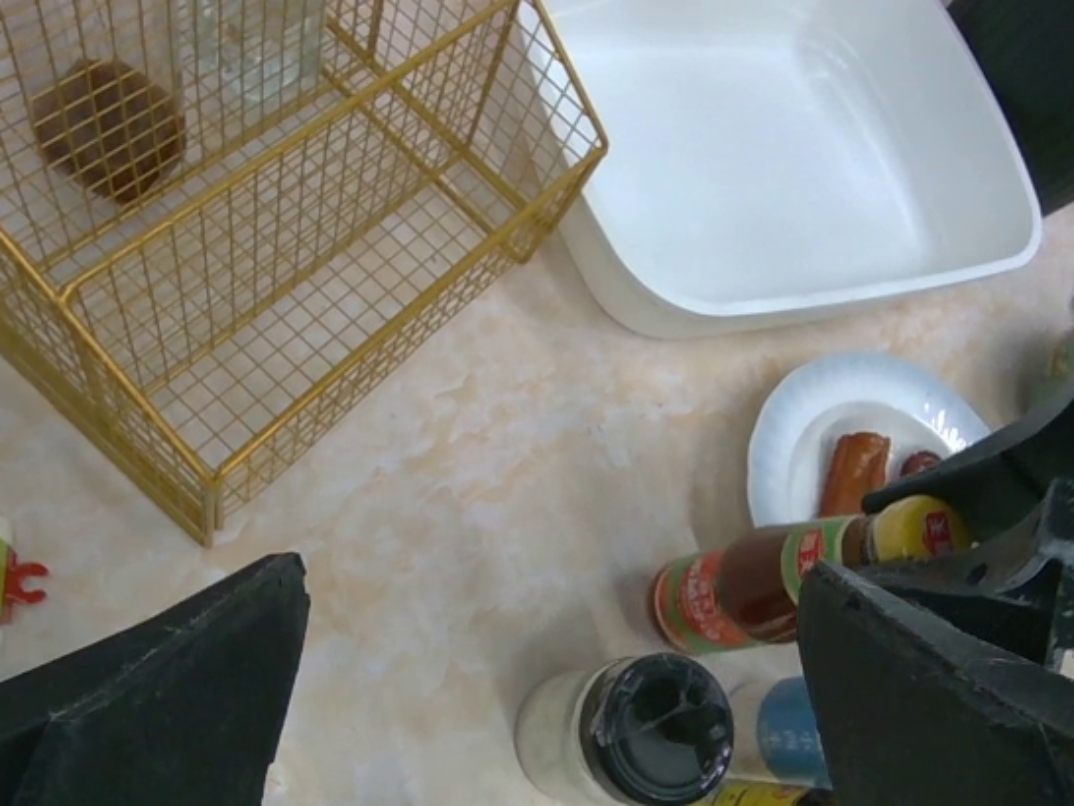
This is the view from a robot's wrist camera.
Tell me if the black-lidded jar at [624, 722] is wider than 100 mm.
nope
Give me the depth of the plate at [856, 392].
It's 543 mm away.
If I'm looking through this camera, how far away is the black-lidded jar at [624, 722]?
Estimated at 341 mm.
